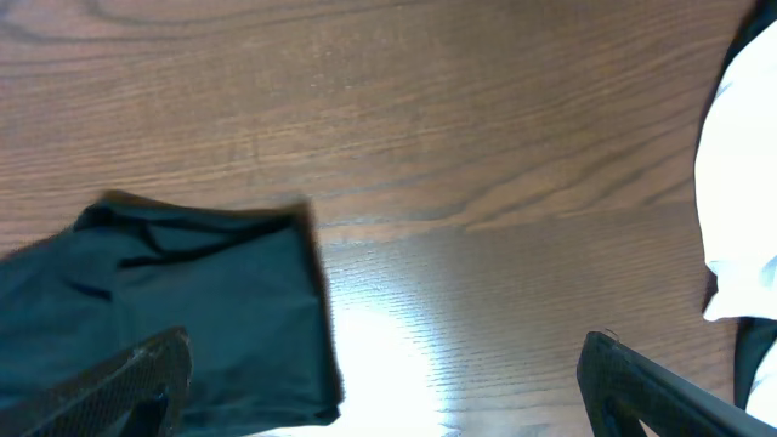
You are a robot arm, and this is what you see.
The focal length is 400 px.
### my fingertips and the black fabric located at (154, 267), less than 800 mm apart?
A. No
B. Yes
B

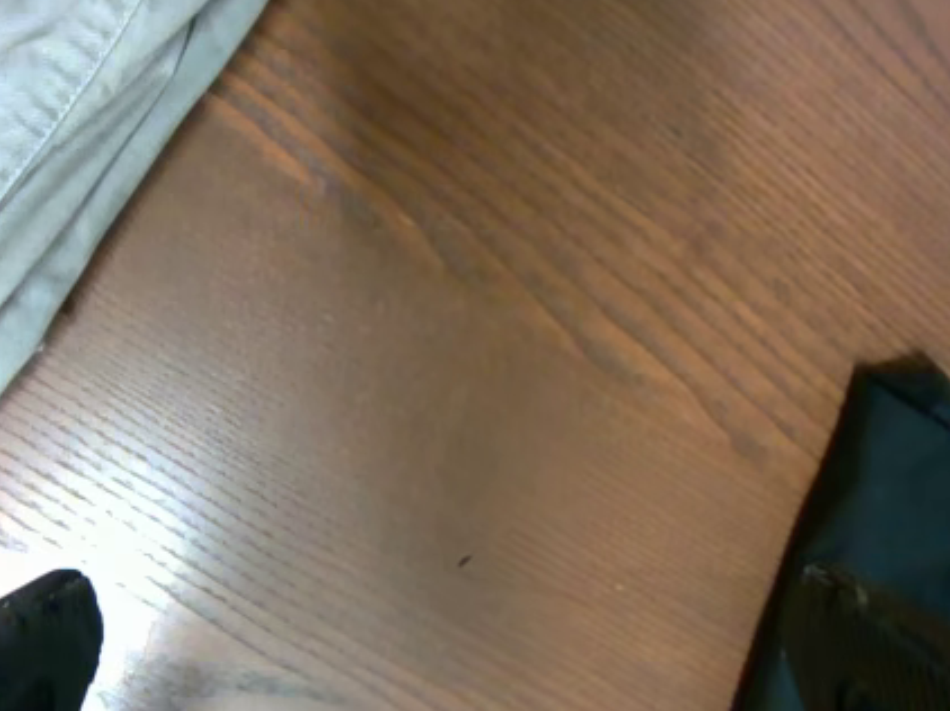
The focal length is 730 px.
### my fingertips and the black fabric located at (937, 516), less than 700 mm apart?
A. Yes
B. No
A

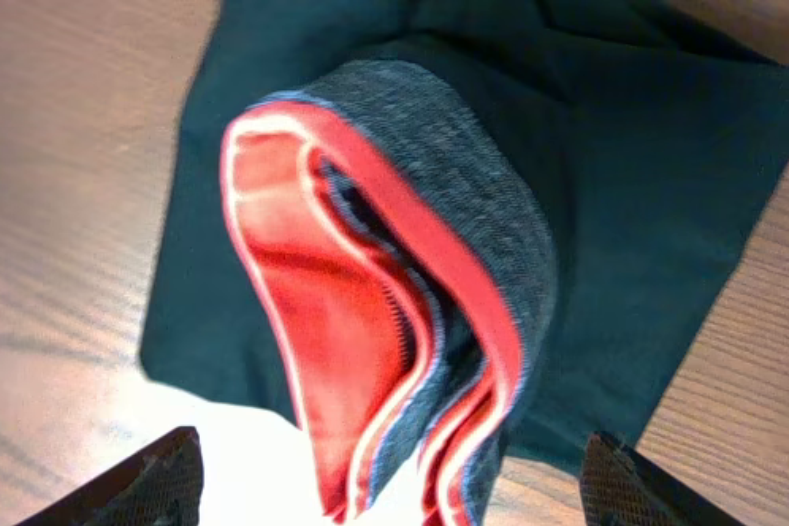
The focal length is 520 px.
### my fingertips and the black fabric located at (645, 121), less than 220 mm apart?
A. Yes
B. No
A

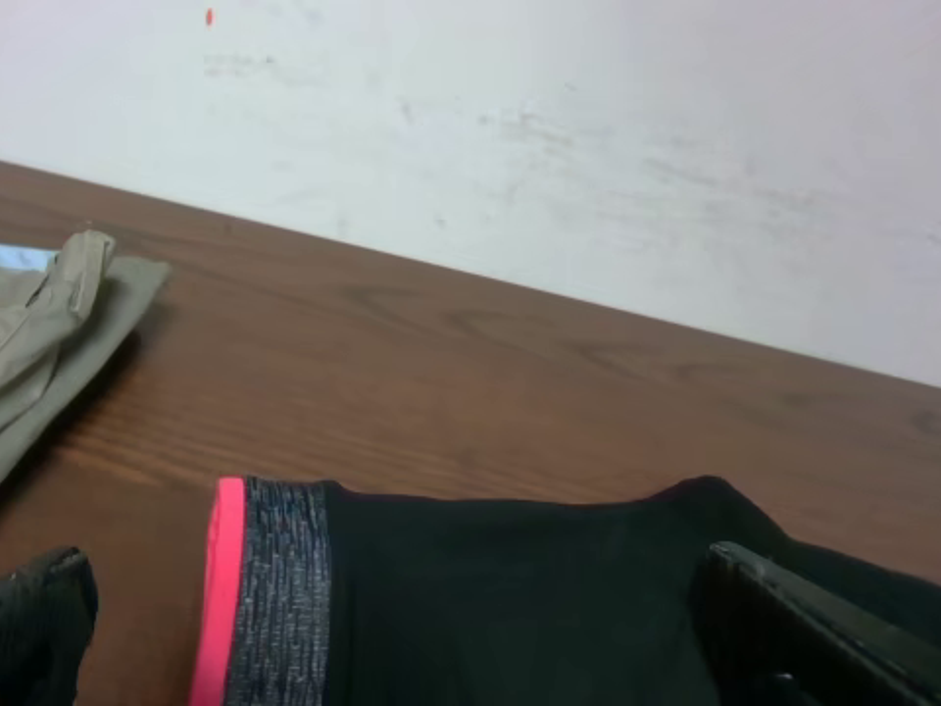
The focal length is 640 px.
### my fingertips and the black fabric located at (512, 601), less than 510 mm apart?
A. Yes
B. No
A

